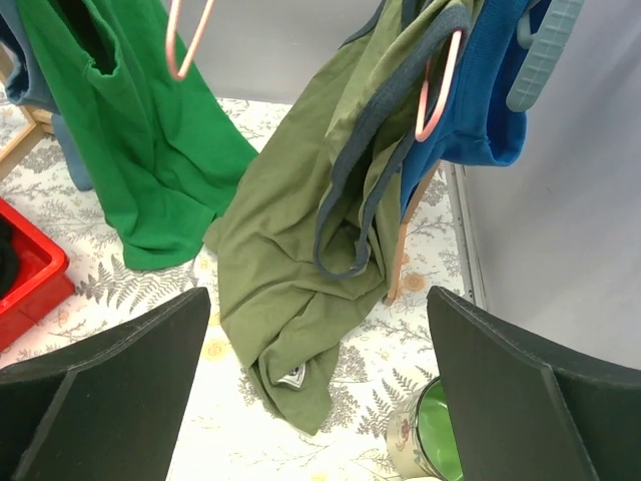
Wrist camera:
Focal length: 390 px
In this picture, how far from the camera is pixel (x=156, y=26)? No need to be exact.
0.50 meters
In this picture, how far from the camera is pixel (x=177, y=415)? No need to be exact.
0.12 meters
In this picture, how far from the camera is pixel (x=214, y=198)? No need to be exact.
0.58 meters
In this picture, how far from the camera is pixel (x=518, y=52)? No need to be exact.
0.24 meters
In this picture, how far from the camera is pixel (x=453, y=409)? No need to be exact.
0.12 meters
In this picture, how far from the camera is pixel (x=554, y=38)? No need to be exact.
0.19 meters
